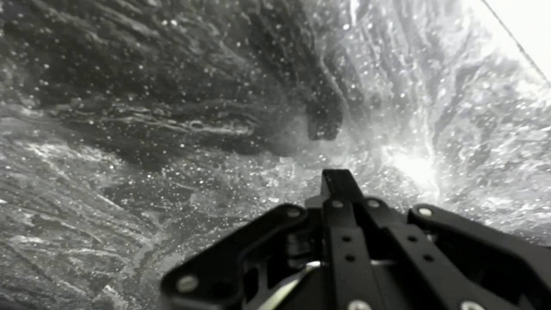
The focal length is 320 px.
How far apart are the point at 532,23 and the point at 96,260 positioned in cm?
35.0

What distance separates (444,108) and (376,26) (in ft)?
0.202

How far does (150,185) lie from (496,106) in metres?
0.209

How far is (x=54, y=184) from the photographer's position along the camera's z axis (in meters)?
0.213

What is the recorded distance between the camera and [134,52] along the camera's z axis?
14.4 cm

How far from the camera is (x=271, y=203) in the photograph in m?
0.225

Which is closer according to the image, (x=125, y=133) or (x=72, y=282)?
(x=125, y=133)

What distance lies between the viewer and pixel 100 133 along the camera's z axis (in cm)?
17.9

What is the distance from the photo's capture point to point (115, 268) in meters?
0.302

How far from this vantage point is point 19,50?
0.473 ft

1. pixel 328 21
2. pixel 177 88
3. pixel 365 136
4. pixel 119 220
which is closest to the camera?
pixel 328 21

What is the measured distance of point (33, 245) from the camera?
0.896 ft

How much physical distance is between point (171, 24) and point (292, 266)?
0.112m

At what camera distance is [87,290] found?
13.39 inches

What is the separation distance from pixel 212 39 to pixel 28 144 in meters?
0.136

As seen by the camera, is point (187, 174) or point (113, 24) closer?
point (113, 24)

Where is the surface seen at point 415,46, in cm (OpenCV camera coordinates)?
(6.1, -4.9, 14.0)

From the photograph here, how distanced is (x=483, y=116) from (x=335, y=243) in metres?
0.126

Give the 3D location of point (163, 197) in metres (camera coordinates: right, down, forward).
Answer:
(-0.081, 0.029, 0.222)

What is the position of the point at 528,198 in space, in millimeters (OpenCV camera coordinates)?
(171, 29, 216)

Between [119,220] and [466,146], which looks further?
[119,220]

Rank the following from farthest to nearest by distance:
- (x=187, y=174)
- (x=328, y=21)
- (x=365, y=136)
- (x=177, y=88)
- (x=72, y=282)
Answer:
(x=72, y=282) → (x=187, y=174) → (x=365, y=136) → (x=177, y=88) → (x=328, y=21)

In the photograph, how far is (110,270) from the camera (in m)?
0.305
